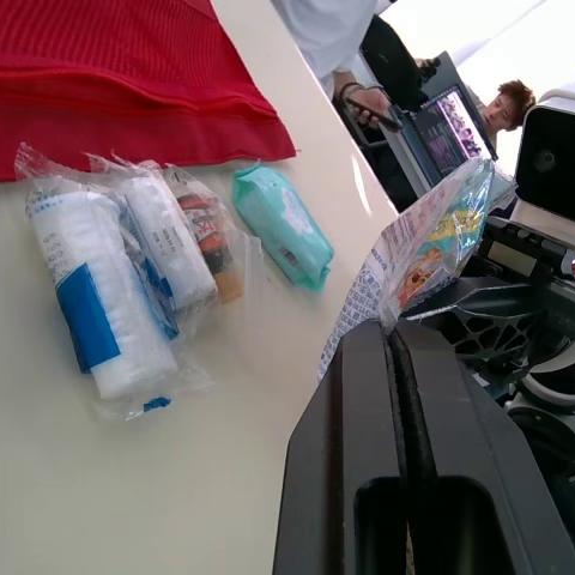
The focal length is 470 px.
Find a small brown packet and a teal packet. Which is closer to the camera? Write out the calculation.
Small brown packet: pixel (211, 231), depth ≈ 26.8 cm
Teal packet: pixel (280, 229), depth ≈ 34.2 cm
Depths: 26.8 < 34.2
Closer to the camera: small brown packet
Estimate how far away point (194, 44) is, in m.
0.379
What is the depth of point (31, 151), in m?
0.203
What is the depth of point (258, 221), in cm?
33.7
